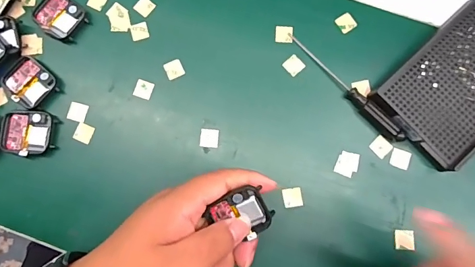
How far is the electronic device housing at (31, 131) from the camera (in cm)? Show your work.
Edge pixels: (0, 134), (53, 134)
True size across the line of sight ~ 4.7 cm
Apparent size = 53 - 0 = 53 px
Focal length ~ 380 px
Distance = focal length * true size / apparent size = 380 * 4.7 / 53 = 33.7 cm
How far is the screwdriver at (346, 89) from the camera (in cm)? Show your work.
Edge pixels: (294, 36), (400, 141)
True size across the line of sight ~ 13.2 cm
Apparent size = sqrt((400 - 294)**2 + (141 - 36)**2) = 149 px
Distance = focal length * true size / apparent size = 380 * 13.2 / 149 = 33.7 cm
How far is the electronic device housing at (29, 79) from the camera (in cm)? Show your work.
Edge pixels: (45, 66), (12, 101)
True size across the line of sight ~ 4.3 cm
Apparent size = sqrt((45 - 12)**2 + (101 - 66)**2) = 48 px
Distance = focal length * true size / apparent size = 380 * 4.3 / 48 = 34.0 cm
